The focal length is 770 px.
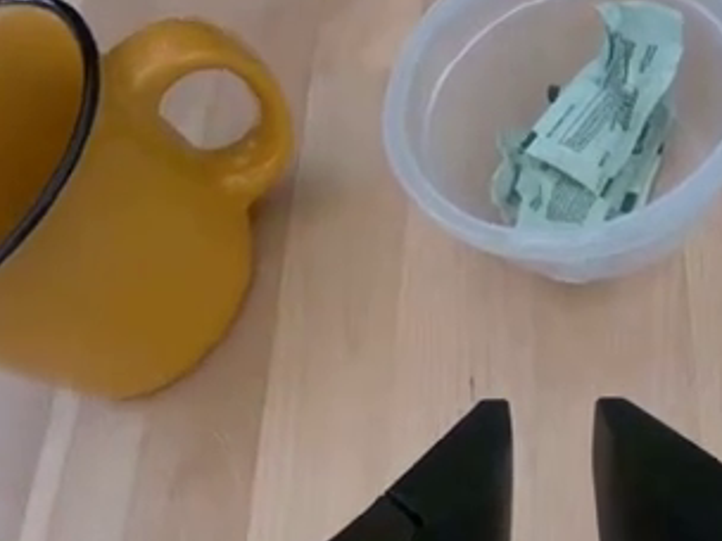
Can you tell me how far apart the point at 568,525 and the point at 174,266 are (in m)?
0.14

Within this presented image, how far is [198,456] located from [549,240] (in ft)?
0.48

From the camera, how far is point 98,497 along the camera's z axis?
276 mm

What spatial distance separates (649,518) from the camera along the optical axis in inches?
2.77

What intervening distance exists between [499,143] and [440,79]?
0.03 metres

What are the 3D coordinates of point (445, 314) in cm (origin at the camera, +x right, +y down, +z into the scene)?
(2.8, 1.4, 25.1)

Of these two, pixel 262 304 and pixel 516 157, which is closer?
pixel 516 157

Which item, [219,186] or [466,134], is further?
[219,186]

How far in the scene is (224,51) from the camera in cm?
24.3

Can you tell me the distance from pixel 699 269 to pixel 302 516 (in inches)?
5.66

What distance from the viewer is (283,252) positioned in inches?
11.42

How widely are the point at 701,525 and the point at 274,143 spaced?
0.23 metres

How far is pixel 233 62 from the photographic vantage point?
246mm

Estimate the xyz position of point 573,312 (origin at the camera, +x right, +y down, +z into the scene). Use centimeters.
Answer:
(6.6, 1.3, 23.2)

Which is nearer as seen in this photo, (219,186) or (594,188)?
(594,188)

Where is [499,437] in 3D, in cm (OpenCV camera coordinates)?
(1.7, 2.0, 9.0)

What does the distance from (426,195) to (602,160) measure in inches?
2.44

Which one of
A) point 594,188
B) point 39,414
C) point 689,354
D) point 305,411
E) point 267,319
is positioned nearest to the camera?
point 689,354

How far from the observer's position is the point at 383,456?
0.782 feet

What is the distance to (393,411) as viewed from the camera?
244 mm

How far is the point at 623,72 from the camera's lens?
0.23 m

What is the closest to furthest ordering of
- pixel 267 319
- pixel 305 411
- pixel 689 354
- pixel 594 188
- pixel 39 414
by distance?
pixel 689 354, pixel 594 188, pixel 305 411, pixel 267 319, pixel 39 414

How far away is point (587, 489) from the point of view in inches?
8.17
